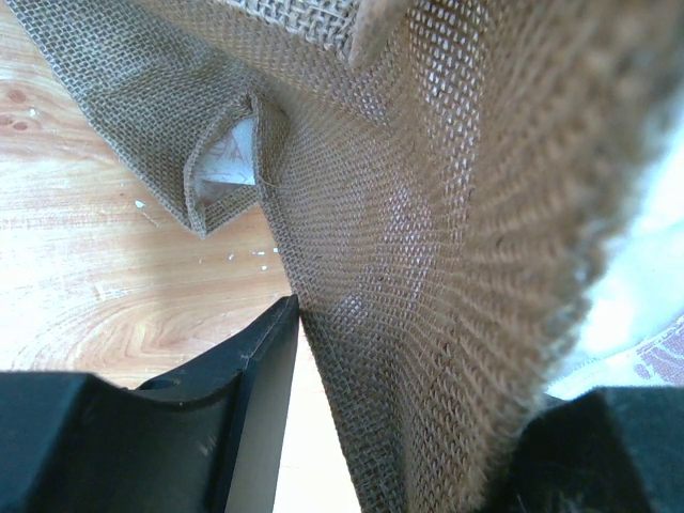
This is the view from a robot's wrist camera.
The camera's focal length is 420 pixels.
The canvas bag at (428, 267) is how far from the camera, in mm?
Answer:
97 millimetres.
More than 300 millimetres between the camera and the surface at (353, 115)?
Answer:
No.
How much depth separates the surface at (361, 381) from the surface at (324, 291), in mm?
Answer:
21 millimetres.
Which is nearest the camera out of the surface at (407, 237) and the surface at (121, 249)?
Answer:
The surface at (407, 237).
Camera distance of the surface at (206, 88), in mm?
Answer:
186 millimetres.
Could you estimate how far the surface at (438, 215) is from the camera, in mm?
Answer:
93 millimetres.
